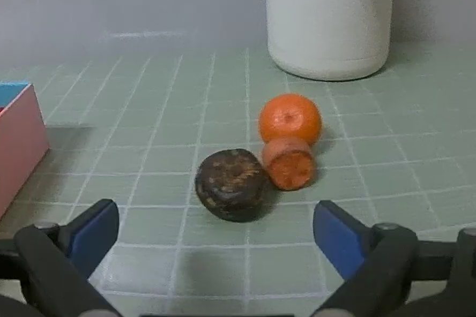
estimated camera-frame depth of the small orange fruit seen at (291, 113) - 24.7 cm
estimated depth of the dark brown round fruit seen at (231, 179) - 21.1 cm
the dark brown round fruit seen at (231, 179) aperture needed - 3.9 cm
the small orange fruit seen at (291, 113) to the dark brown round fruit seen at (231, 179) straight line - 6.3 cm
